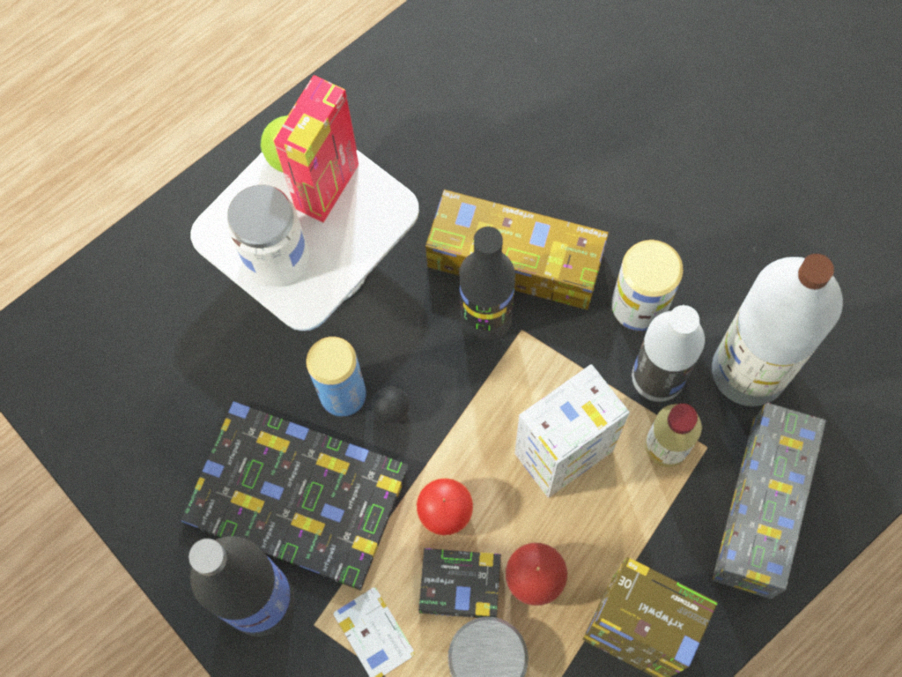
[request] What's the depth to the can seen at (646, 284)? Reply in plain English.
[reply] Looking through the camera, the can seen at (646, 284) is about 1.40 m away.
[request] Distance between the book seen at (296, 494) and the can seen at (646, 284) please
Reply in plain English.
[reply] The direct distance between the book seen at (296, 494) and the can seen at (646, 284) works out to 0.45 m.
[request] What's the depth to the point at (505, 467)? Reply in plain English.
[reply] The range from the camera to the point at (505, 467) is 1.46 m.
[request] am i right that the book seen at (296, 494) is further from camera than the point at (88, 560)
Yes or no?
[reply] no
